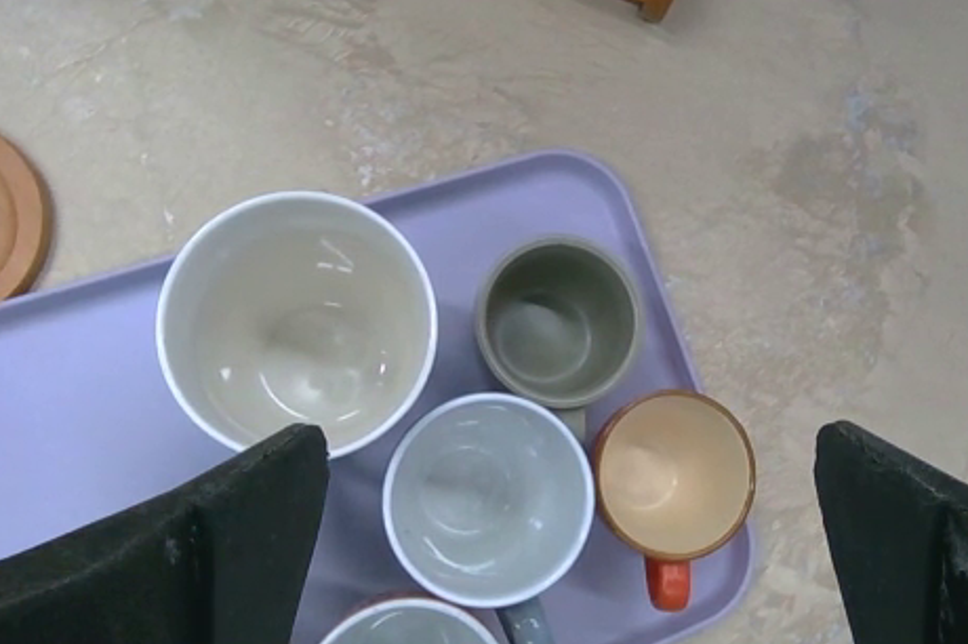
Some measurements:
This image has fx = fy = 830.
The lavender tray at [36, 421] to the right of the gripper? Yes or no? -> no
Does 4 centimetres of forward motion undershoot the lavender tray at [36, 421], in terms of where the gripper's fingertips end up? Yes or no? -> yes
